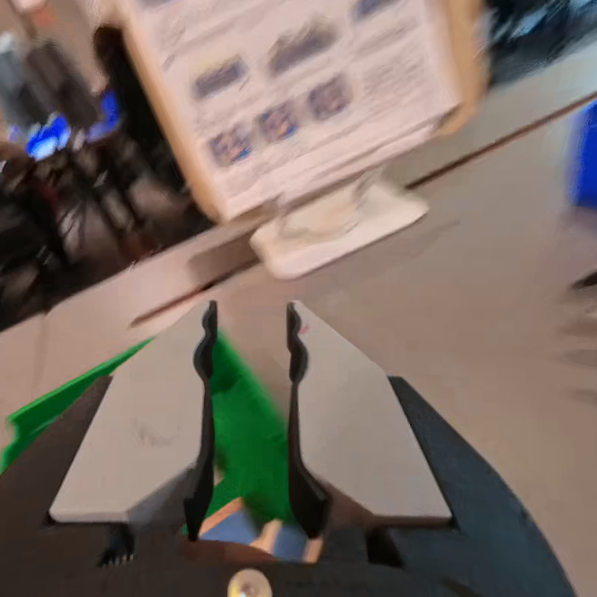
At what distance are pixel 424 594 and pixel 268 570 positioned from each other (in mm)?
21

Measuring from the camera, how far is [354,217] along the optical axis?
577 millimetres

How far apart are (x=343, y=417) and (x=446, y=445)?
0.02m

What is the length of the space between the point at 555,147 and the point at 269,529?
0.64 m

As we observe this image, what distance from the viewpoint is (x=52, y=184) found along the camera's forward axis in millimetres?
3709

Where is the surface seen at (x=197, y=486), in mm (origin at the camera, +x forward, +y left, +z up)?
(66, 20, -37)

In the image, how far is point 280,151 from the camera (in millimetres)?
414

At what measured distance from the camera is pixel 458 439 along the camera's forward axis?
0.260 feet

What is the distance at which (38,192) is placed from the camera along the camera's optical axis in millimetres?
1859

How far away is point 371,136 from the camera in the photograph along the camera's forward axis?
0.44 meters

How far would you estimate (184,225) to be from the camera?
2.46 meters

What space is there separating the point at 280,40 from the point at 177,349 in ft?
1.29

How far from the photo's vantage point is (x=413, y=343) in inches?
15.22

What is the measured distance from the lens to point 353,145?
0.43m

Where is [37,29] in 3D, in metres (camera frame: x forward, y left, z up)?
(3.655, 2.620, 2.656)

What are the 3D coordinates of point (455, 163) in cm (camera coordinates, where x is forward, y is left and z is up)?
(64.2, -23.8, 20.7)
